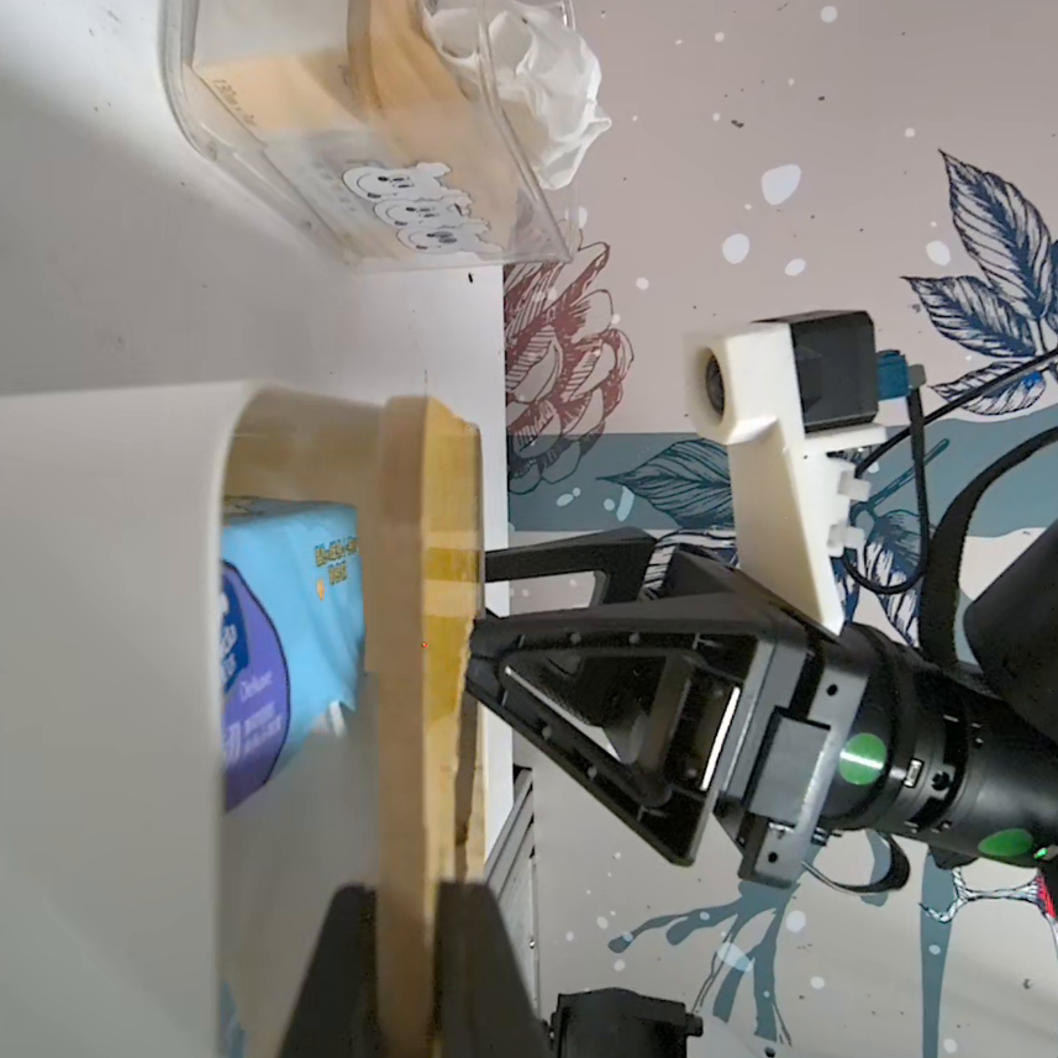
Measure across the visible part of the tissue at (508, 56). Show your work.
Physical size ≈ 3.5 cm
Opposite edges: (466, 92), (559, 15)
Apparent size = √((559 - 466)² + (92 - 15)²) = 121 px
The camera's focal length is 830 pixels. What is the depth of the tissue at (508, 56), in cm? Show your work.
Distance = focal length · physical size / apparent size = 830 · 3.5 / 121 = 24.0 cm
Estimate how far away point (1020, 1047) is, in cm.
69.1
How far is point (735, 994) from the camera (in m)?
0.763
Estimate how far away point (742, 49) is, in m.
0.732
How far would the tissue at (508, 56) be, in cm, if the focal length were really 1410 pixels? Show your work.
Distance = focal length · physical size / apparent size = 1410 · 3.5 / 121 = 40.8 cm
